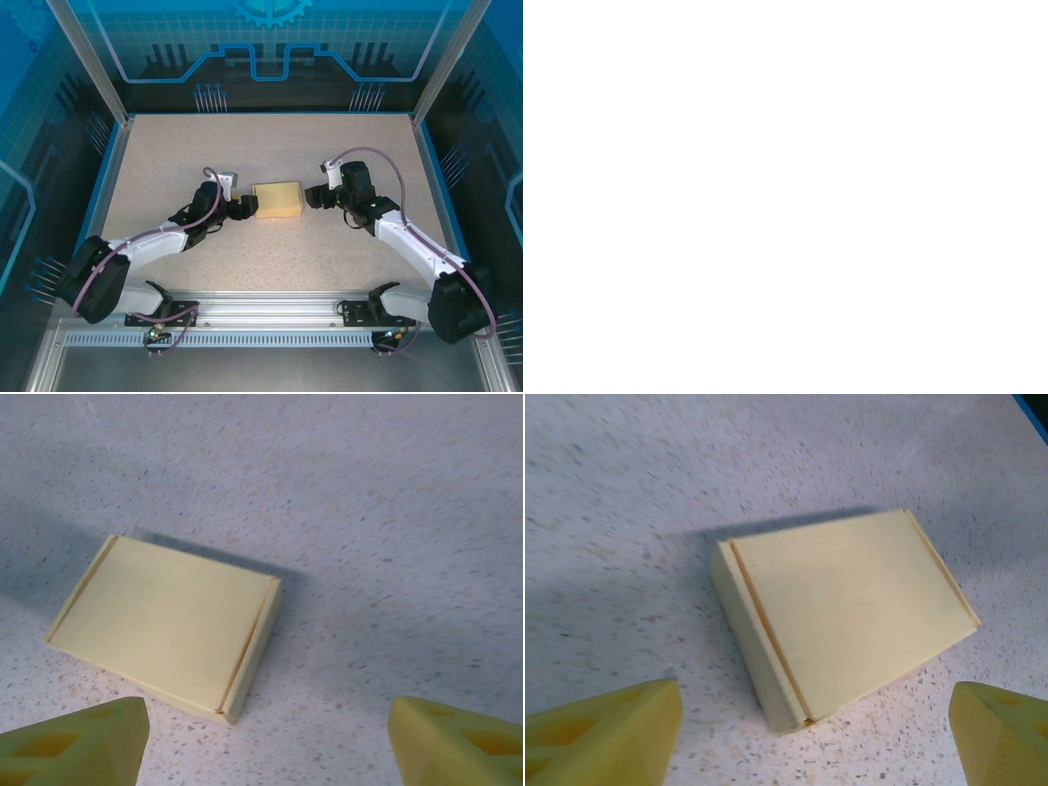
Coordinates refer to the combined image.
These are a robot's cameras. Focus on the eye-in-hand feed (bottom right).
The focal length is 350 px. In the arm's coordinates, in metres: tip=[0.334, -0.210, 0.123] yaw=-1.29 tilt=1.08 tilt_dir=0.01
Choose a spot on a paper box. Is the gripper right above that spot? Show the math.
Paper box: at (845, 612)
Where the gripper would land: (719, 736)
Error right in the image ~ 0.051 m
Error up in the image ~ 0.062 m
Image right, in the arm's axes = (cos(yaw), sin(yaw)) = (cos(-1.29), sin(-1.29)) = (0.277, -0.961)
Image up, in the arm's axes = (-sin(yaw), cos(yaw)) = (0.961, 0.277)
Move = error right * image right + error up * image up = 0.051 * (0.277, -0.961) + 0.062 * (0.961, 0.277) = (0.074, -0.032) m
Target = tip + move = (0.334, -0.210) + (0.074, -0.032) = (0.408, -0.242) m
Length of the move = sqrt(0.074**2 + (-0.032)**2) = 0.081 m
Lined up (within 0.02 m)? 0.081 >= 0.02, so no
